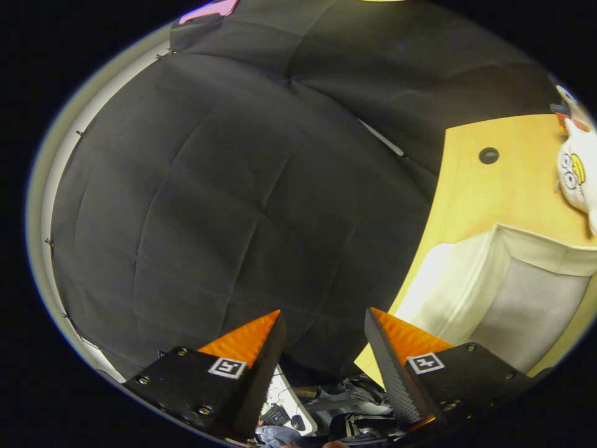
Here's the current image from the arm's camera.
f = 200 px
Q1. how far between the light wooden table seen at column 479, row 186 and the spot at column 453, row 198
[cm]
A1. 7.7 centimeters

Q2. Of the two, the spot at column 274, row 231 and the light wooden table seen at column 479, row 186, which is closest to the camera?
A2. The light wooden table seen at column 479, row 186

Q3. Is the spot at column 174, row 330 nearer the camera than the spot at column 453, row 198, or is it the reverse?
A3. The spot at column 453, row 198

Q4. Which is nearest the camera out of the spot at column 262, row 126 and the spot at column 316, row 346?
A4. The spot at column 262, row 126

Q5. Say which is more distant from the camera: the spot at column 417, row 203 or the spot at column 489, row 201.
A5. The spot at column 417, row 203

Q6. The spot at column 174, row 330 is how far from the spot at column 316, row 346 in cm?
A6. 66.5 centimeters

